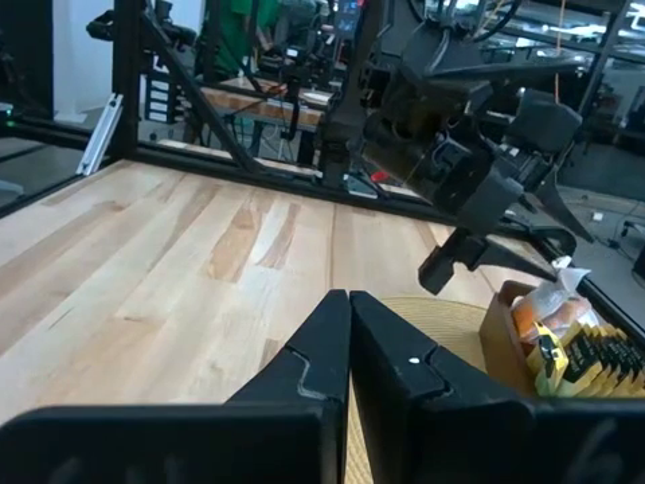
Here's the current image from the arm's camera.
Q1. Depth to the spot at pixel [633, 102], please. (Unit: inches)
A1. 137.5 inches from the camera.

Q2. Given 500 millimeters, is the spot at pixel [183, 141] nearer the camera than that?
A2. no

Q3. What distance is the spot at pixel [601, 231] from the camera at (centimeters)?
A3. Estimated at 350.7 centimeters.

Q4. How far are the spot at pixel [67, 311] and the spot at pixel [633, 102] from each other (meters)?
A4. Around 4.306 meters.

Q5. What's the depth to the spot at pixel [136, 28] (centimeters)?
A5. Roughly 61.7 centimeters.

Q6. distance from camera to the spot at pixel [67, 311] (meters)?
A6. It's 0.349 meters away.

